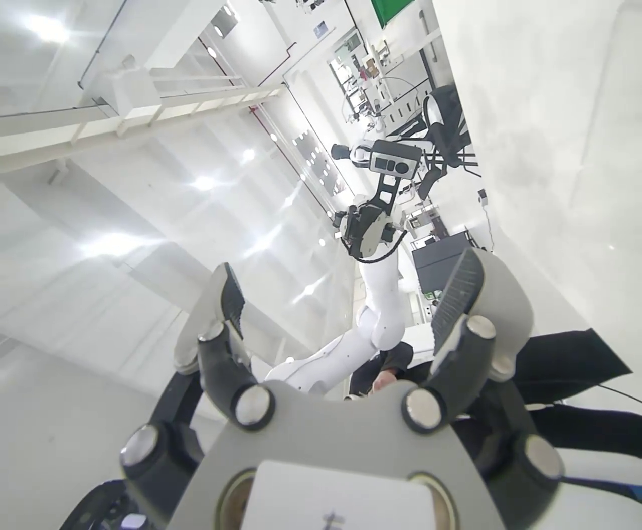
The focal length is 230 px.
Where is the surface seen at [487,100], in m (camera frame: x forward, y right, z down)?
(0.251, 0.166, -0.166)

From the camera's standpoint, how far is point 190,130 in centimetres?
521.7

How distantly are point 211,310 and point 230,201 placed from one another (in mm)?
6164

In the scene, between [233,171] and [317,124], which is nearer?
[233,171]

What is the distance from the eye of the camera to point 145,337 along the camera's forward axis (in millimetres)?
4190

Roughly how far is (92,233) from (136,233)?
0.57 metres

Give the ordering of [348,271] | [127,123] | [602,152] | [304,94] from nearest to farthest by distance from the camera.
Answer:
[602,152]
[127,123]
[304,94]
[348,271]

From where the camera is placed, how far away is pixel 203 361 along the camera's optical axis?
6.9cm

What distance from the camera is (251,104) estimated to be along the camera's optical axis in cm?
707.6

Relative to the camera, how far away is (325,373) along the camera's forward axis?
1.741 feet

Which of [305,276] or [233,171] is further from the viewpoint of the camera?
[305,276]

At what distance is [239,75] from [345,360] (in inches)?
339.08

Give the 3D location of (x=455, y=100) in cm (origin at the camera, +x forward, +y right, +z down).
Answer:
(209.7, 108.0, -138.3)

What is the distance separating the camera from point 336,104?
6384 millimetres

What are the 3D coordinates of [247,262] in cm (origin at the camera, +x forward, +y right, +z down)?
(553.2, -231.3, 35.5)

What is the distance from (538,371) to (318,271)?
261.46 inches

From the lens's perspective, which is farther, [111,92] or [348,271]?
[348,271]

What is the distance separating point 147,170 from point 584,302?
6.08m

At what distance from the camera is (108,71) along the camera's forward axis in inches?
157.21

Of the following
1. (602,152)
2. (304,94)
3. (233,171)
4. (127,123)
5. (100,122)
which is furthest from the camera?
(304,94)

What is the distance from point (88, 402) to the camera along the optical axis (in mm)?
3498

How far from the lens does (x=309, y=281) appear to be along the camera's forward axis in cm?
681.2

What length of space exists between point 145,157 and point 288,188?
3413mm
